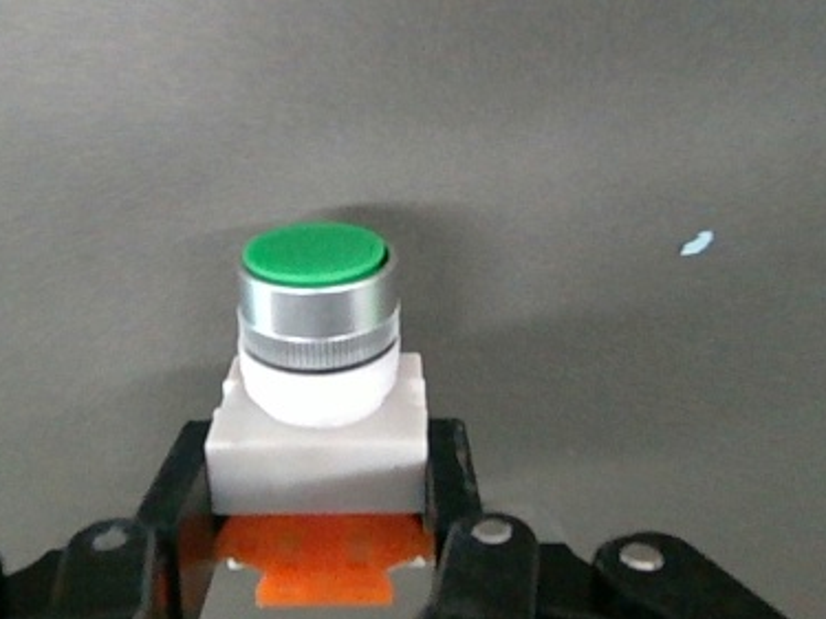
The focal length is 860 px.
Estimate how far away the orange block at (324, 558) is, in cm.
14.7
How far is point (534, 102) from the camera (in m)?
0.167
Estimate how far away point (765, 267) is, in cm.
17.6
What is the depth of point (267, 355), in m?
0.141
